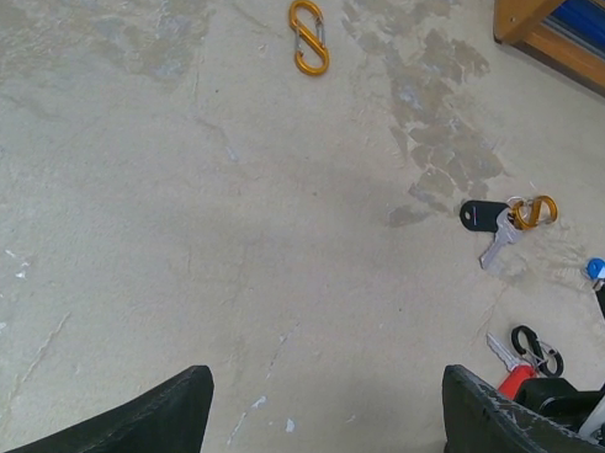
1. Scanning the image left to right, which of the orange carabiner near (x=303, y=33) or the black tag near (x=478, y=214) would the arm reach last?
the black tag
2. If the image is turned a quarter turn clockwise, does the orange carabiner end up lower or higher than the black tag near (x=478, y=214)?
higher
